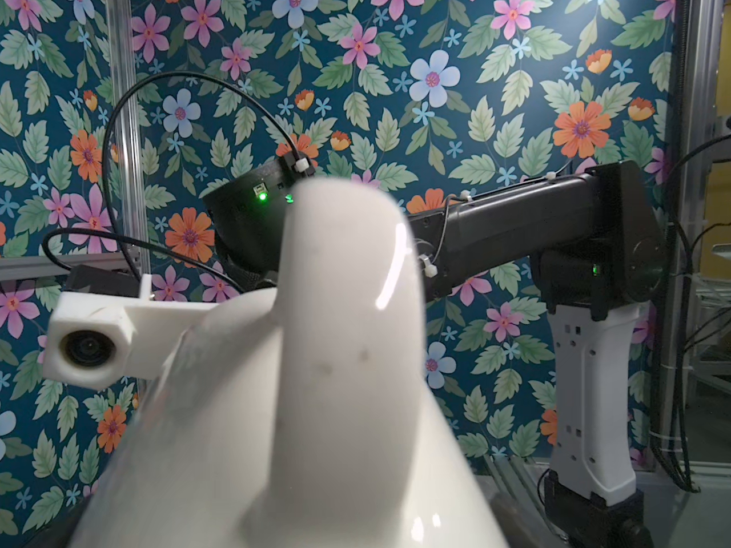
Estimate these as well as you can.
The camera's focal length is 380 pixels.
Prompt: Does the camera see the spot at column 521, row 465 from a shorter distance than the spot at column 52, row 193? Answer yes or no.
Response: no

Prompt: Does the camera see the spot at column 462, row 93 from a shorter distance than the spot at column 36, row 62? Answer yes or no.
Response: no

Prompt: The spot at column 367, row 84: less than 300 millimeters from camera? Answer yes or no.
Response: no

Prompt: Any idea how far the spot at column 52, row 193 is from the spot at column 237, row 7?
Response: 494 millimeters

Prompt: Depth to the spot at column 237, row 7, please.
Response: 761 millimeters

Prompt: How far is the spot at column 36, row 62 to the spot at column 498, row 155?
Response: 790 millimeters

